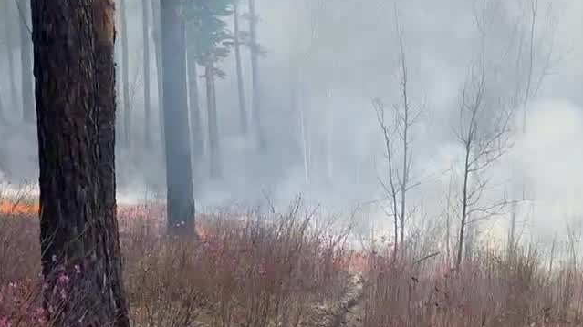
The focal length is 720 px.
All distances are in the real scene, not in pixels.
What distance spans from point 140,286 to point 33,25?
3.25 m

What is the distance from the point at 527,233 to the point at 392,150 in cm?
1074

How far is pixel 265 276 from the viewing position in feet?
23.1

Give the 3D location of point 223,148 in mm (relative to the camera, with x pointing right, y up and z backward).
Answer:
(-3642, 783, -37870)

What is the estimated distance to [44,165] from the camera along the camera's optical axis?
461cm

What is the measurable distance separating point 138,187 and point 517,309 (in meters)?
23.3

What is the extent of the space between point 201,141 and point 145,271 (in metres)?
24.5

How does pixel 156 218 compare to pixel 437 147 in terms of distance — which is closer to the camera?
pixel 156 218

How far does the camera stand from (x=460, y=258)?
409 inches

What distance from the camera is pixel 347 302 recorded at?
30.2 ft

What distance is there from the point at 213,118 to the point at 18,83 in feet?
67.9

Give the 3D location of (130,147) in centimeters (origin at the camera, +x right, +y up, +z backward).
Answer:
(-744, 76, -3289)

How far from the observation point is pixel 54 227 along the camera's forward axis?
15.3ft

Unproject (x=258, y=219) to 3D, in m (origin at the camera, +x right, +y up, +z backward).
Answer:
(-0.44, -0.73, -9.46)

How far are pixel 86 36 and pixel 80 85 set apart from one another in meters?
0.33

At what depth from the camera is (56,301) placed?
172 inches

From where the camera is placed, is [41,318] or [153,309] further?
[153,309]

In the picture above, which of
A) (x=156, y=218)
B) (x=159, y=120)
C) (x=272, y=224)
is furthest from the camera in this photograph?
(x=159, y=120)

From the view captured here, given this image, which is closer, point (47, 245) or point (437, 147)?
point (47, 245)

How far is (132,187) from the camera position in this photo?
2845cm

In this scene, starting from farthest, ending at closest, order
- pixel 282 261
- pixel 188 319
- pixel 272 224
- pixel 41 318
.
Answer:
1. pixel 272 224
2. pixel 282 261
3. pixel 188 319
4. pixel 41 318

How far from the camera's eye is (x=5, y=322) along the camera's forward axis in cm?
322

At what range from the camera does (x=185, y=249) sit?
793cm
